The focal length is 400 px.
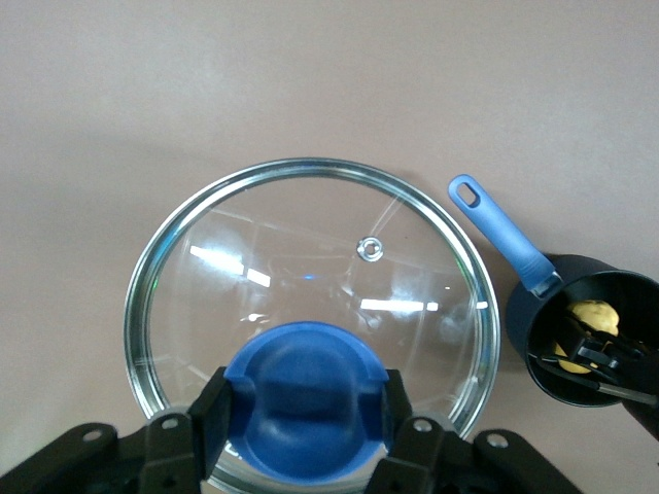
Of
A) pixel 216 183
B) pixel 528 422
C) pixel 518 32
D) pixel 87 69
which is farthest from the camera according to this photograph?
pixel 528 422

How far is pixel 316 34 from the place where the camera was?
0.456m

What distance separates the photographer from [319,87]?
470 millimetres

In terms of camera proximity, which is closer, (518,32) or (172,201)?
(518,32)

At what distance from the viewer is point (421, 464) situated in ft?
0.305

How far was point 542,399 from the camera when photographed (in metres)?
0.559

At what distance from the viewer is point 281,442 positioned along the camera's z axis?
142 mm

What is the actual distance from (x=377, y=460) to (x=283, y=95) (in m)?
0.410

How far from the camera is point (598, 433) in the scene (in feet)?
1.863

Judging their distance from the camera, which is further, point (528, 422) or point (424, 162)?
point (528, 422)

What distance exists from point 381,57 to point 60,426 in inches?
27.91

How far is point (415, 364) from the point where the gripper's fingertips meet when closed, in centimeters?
27.1

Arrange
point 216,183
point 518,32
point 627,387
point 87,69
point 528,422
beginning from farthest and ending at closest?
point 528,422 → point 87,69 → point 518,32 → point 627,387 → point 216,183

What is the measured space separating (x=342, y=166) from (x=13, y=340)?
0.641 meters

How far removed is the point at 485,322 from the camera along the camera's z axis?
0.192 m

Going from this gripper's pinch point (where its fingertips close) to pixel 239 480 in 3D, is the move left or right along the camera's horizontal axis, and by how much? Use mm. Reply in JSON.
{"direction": "left", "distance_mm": 36}

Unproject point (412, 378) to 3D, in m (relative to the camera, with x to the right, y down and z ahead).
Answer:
(0.083, 0.131, 0.413)

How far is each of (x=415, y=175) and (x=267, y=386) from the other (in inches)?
15.60

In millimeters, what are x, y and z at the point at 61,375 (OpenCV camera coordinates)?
(-406, 185, 592)

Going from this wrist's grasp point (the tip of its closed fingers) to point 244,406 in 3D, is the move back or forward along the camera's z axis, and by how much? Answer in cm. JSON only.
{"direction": "back", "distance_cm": 2.4}

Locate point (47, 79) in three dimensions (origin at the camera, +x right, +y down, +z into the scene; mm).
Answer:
(-348, -210, 484)

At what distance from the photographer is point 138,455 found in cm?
10.6

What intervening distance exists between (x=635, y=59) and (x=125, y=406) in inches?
31.86

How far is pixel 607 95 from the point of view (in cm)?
45.5

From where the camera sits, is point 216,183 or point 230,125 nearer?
point 216,183

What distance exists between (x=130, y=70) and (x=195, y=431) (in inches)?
19.39

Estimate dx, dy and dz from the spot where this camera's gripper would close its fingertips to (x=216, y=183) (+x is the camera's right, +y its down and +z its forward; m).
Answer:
(-0.043, -0.094, 0.020)
